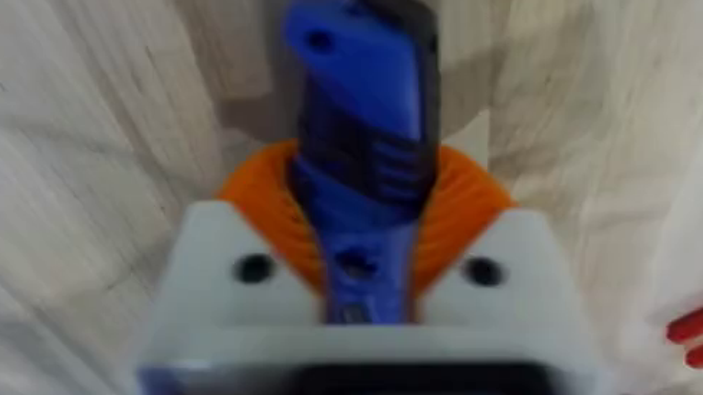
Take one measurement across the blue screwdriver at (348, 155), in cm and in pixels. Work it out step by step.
True size ~ 4.9 cm
Endpoints: (291, 157), (436, 153)
Size in the image = sqrt((436 - 291)**2 + (157 - 153)**2) = 145 px
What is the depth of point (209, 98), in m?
0.190
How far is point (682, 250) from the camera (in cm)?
29.5
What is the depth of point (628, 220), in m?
0.269
